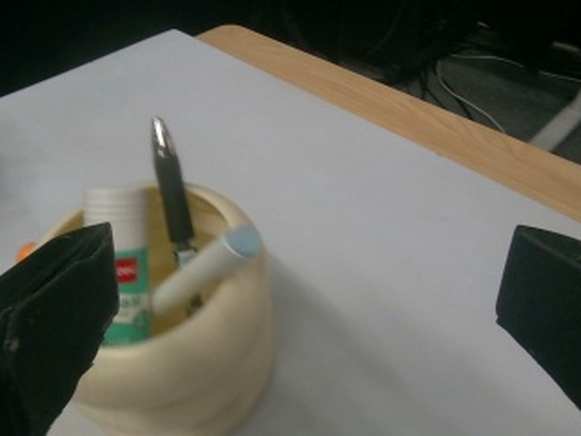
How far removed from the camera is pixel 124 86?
43.1 cm

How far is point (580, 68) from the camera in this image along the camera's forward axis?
5.409ft

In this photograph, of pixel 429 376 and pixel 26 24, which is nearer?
pixel 429 376

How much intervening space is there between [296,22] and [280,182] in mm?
1406

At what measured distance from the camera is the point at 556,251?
0.076 meters

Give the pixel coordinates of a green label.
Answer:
[120,273]

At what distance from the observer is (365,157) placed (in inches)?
13.53

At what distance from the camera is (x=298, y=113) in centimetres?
39.0

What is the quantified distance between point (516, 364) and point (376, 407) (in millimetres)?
83

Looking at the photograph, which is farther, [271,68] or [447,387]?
[271,68]

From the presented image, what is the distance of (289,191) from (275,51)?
288mm

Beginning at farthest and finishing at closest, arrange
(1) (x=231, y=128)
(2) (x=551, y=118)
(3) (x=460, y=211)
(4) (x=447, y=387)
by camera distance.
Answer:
(2) (x=551, y=118) → (1) (x=231, y=128) → (3) (x=460, y=211) → (4) (x=447, y=387)

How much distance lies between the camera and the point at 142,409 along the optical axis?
13.9cm

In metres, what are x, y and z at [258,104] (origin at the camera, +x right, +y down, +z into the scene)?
(-0.033, -0.116, 0.401)

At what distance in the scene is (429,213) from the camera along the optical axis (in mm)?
300

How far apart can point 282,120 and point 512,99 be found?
151.0 cm

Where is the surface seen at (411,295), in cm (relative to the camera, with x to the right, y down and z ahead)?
(7.5, 4.9, 25.3)

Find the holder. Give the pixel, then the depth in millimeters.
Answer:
[182,362], 131 millimeters

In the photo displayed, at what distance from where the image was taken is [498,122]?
1469mm
